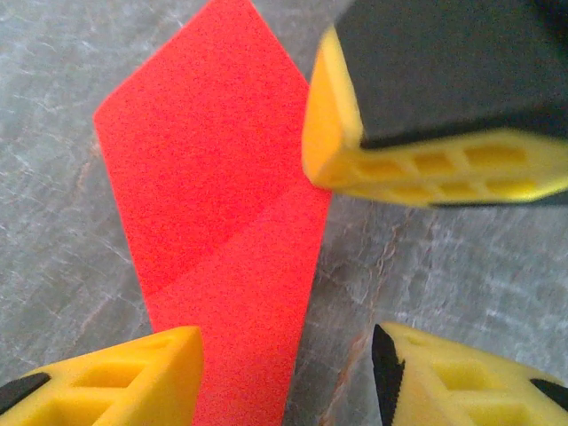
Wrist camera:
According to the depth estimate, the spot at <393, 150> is 0.07 m from the camera.
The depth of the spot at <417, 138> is 0.06 m.
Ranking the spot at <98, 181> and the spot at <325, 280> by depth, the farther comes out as the spot at <98, 181>.
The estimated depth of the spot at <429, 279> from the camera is 0.15 m.
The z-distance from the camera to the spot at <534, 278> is 0.15 m.
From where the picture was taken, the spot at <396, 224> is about 0.16 m away.
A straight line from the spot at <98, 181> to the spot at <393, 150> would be 0.16 m long.
